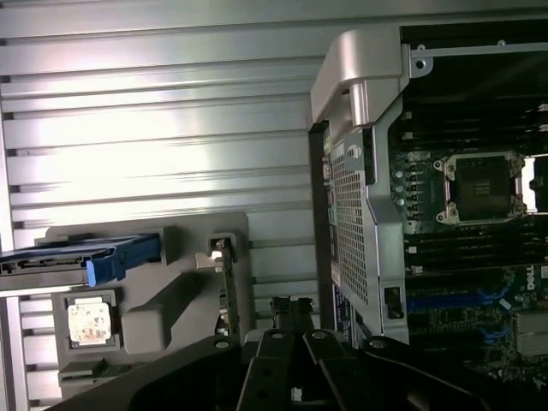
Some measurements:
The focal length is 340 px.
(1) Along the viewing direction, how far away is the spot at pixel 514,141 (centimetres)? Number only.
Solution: 35.4
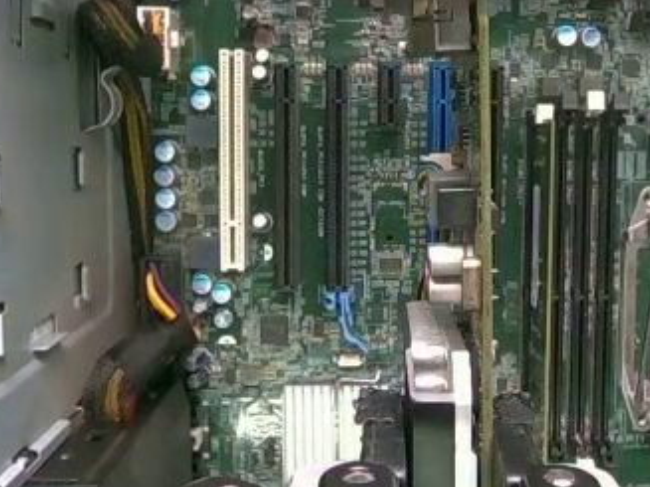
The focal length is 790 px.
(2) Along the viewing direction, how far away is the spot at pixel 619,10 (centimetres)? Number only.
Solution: 30.3
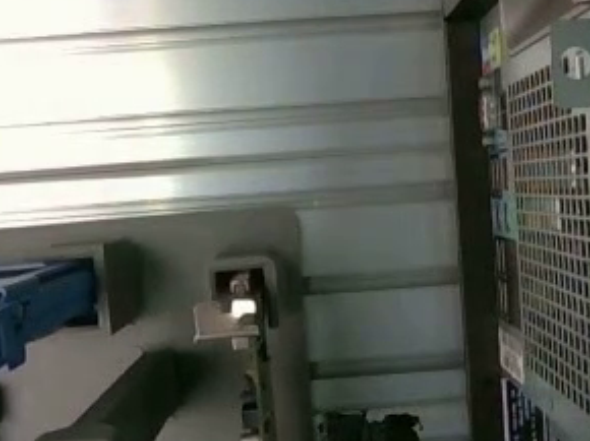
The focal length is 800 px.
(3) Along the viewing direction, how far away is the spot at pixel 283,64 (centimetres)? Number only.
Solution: 37.0
